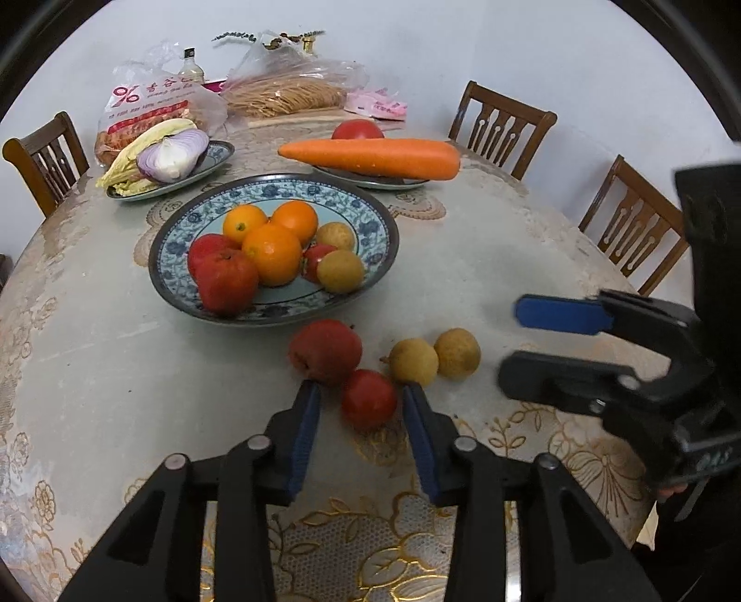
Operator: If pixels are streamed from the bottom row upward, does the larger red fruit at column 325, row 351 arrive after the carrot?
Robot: no
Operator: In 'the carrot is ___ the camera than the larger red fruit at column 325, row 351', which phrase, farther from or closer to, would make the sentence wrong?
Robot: closer to
